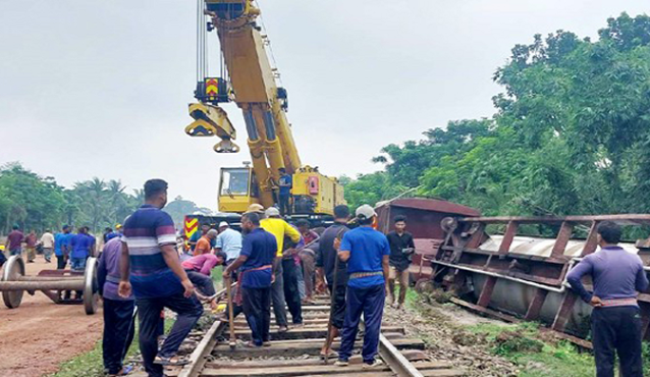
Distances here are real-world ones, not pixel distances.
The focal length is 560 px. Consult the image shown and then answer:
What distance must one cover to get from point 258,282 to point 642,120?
9292 millimetres

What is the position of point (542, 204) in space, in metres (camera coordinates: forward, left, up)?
(14.64, -5.72, -0.42)

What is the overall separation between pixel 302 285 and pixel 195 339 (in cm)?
313

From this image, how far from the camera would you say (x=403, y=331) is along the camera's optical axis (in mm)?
7387

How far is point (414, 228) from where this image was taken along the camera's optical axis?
45.9 ft

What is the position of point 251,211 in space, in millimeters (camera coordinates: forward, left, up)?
(6906, 916, -284)

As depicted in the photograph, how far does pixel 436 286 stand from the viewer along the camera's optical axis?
11.9m

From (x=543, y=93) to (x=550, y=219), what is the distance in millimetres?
11114

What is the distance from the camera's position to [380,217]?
1450cm

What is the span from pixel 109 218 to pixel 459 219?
7024 centimetres

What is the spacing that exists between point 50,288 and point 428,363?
296 inches

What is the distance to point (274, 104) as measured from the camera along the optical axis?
1419 cm

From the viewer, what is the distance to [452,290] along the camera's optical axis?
11203mm

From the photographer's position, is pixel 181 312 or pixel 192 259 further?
pixel 192 259

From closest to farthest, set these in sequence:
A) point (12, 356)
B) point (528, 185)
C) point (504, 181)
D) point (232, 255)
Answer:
point (12, 356) < point (232, 255) < point (528, 185) < point (504, 181)

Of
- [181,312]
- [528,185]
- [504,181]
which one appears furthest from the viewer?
[504,181]

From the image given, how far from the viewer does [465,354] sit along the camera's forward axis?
6.55 m

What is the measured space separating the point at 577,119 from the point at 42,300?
41.5 ft

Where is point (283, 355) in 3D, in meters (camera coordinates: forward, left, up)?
(6.53, 0.48, -1.95)

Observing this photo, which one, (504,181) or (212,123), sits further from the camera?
(504,181)

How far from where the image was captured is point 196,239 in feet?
49.1

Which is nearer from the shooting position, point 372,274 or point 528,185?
point 372,274

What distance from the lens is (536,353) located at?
21.7 feet
